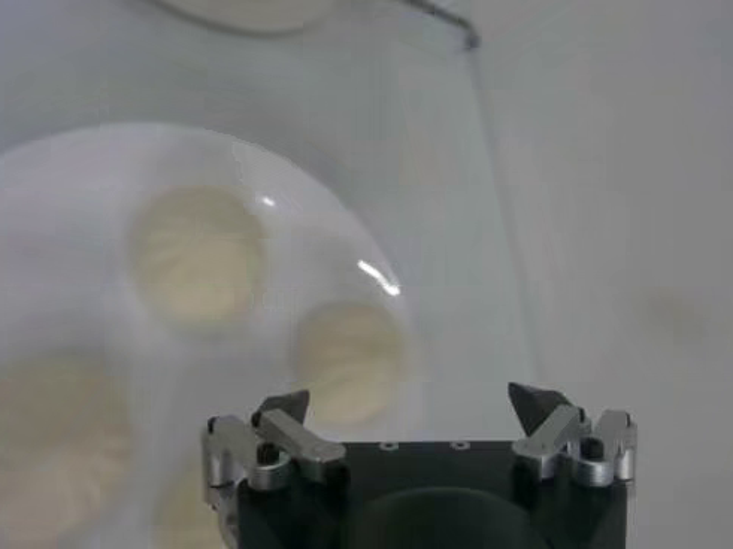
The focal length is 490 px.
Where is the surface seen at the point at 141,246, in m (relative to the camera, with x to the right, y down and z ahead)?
(-0.129, -0.016, 0.288)

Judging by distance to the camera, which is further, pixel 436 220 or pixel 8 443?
pixel 436 220

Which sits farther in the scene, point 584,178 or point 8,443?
point 584,178

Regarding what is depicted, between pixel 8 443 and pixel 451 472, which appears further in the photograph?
pixel 8 443

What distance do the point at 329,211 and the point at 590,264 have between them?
286mm

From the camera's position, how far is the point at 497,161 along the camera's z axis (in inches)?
21.72

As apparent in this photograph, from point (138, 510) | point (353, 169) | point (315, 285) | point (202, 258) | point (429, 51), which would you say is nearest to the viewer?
point (138, 510)

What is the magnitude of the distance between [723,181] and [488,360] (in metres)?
0.254

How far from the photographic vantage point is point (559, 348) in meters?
0.506

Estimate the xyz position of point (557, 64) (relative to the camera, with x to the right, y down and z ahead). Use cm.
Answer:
(20.5, -22.4, 51.8)

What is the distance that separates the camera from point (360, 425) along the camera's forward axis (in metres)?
0.344

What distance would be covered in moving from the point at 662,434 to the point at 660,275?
146 millimetres

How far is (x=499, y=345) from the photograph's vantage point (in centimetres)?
47.5

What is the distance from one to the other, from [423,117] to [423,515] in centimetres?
42.6

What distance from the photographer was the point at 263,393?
0.313m

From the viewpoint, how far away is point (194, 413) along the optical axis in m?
0.285

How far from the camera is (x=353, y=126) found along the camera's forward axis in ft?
1.407

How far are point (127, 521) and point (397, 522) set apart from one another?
19.0cm

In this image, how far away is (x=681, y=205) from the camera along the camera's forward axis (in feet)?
1.392

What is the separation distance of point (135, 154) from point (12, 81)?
0.074m

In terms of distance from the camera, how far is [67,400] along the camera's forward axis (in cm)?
25.0

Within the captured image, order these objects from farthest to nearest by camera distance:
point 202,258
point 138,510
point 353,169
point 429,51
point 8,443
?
point 429,51 → point 353,169 → point 202,258 → point 138,510 → point 8,443

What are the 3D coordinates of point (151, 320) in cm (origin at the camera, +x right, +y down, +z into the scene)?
(-12.1, 2.6, 28.4)
